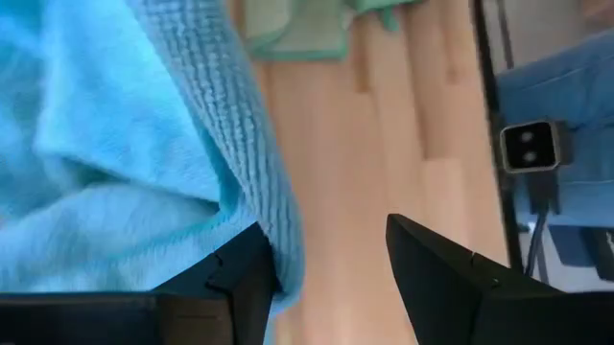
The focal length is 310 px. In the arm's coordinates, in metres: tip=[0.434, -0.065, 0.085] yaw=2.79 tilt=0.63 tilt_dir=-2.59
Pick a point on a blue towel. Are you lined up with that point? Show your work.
Blue towel: at (141, 167)
Spot straight below the gripper: (263, 223)
Offset right in the picture ≈ -0.070 m
Offset up in the picture ≈ 0.031 m
Picture right, in the arm's axes = (cos(yaw), sin(yaw)) = (cos(2.79), sin(2.79)) = (-0.939, 0.344)
Picture up, in the arm's axes = (-sin(yaw), cos(yaw)) = (-0.344, -0.939)
Move = offset right × picture right + offset up × picture up = -0.070 × (-0.939, 0.344) + 0.031 × (-0.344, -0.939) = (0.055, -0.053) m
Target = tip + move = (0.434, -0.065) + (0.055, -0.053) = (0.489, -0.118) m
Length of the move = √(0.055² + (-0.053)²) = 0.076 m
Lined up (within 0.02 m)? 0.076 ≥ 0.02, so no
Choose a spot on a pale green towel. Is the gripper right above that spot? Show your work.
Pale green towel: at (295, 28)
Spot straight below the gripper: (263, 223)
Offset right in the picture ≈ 0.021 m
Offset up in the picture ≈ 0.139 m
Picture right, in the arm's axes = (cos(yaw), sin(yaw)) = (cos(2.79), sin(2.79)) = (-0.939, 0.344)
Picture up, in the arm's axes = (-sin(yaw), cos(yaw)) = (-0.344, -0.939)
Move = offset right × picture right + offset up × picture up = 0.021 × (-0.939, 0.344) + 0.139 × (-0.344, -0.939) = (-0.068, -0.123) m
Target = tip + move = (0.434, -0.065) + (-0.068, -0.123) = (0.366, -0.188) m
Length of the move = √((-0.068)² + (-0.123)²) = 0.141 m
Lined up (within 0.02 m)? 0.141 ≥ 0.02, so no
